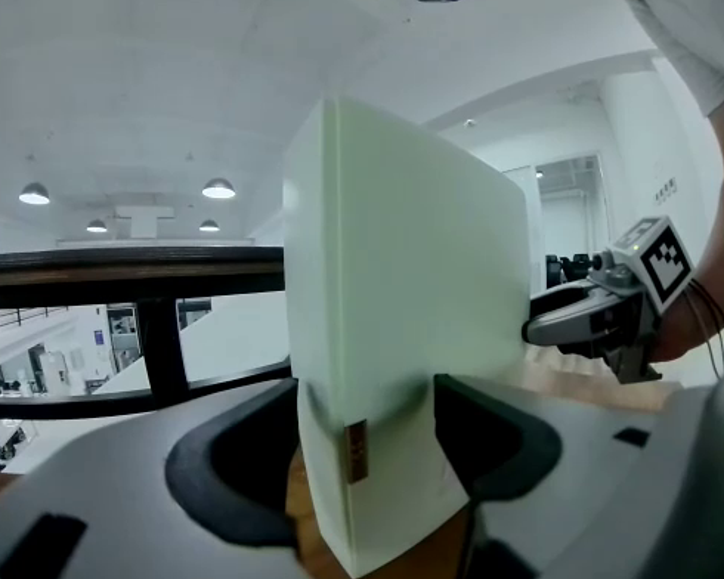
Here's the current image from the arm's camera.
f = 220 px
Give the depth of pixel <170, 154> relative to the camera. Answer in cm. It's about 299.2 centimetres away.
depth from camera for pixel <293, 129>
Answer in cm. About 315.2 centimetres from the camera.
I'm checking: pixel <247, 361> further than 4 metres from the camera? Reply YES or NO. NO
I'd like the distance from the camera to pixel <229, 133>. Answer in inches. Around 115.9 inches.
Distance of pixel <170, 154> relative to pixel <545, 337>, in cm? About 540.4 centimetres apart.
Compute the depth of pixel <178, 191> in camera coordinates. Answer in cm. It's 429.9 centimetres away.
